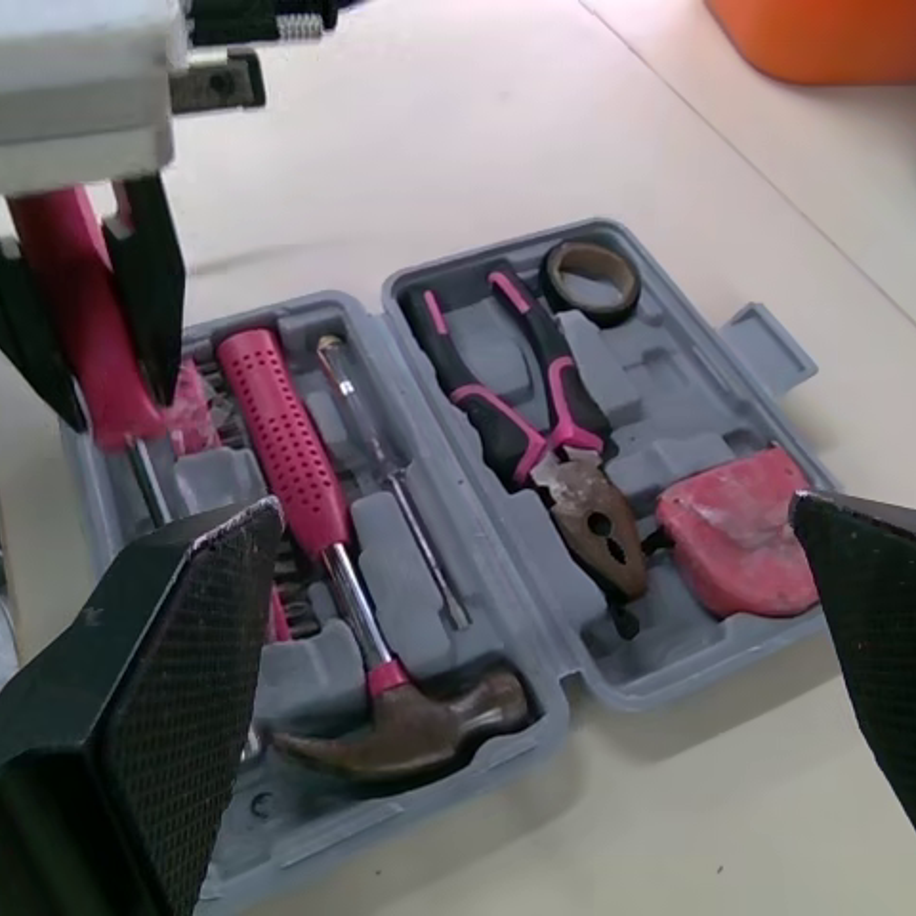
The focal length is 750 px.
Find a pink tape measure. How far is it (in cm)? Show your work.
Location: (735, 527)
Opposite edges: (719, 464), (772, 618)
Size in pixels = √((772 - 719)² + (618 - 464)²) = 163 px
True size ≈ 5.8 cm
Depth = focal length · true size / size in pixels = 750 · 5.8 / 163 = 26.7 cm
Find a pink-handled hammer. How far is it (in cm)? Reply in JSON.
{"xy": [403, 716], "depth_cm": 22.0}
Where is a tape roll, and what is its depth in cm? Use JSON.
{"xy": [594, 277], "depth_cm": 33.7}
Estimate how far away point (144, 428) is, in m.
0.212
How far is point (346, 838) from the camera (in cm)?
19.9
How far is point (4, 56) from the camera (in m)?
0.105
